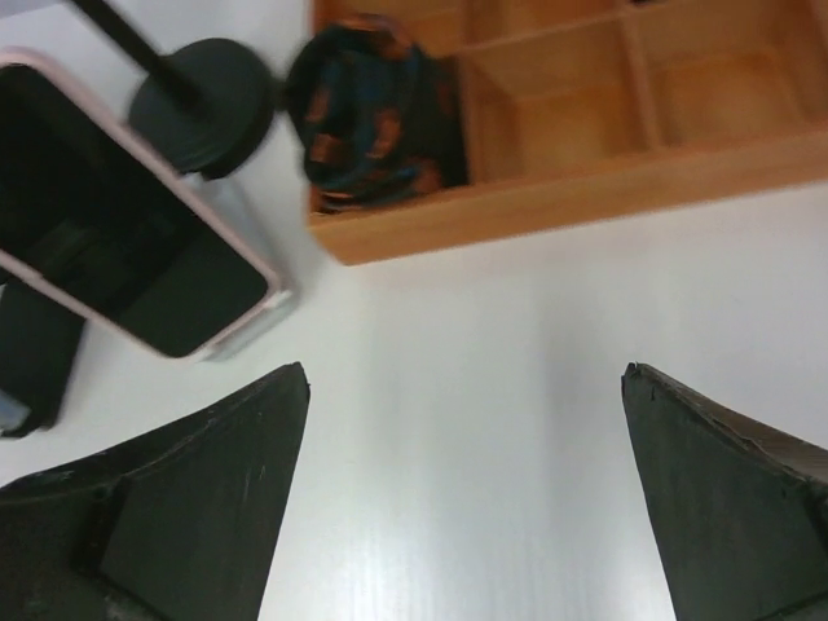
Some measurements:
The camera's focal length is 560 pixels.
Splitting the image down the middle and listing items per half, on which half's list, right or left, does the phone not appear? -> right
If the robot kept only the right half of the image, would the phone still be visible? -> no
